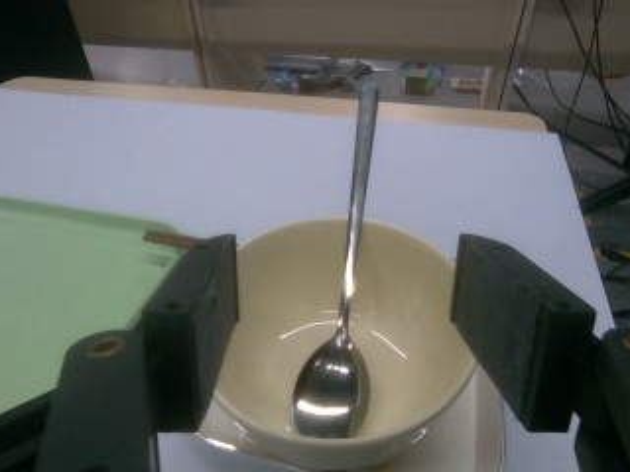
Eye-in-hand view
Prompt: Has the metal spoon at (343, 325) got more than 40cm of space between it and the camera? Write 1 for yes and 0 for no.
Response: 0

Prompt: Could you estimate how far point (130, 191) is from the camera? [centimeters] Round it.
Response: About 37cm.

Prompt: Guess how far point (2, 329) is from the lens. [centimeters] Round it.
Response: About 26cm.

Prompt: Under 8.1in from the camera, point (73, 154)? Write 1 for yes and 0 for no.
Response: 0

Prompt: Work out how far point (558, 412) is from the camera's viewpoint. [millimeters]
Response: About 73mm.

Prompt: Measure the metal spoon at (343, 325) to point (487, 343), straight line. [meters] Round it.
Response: About 0.14m.

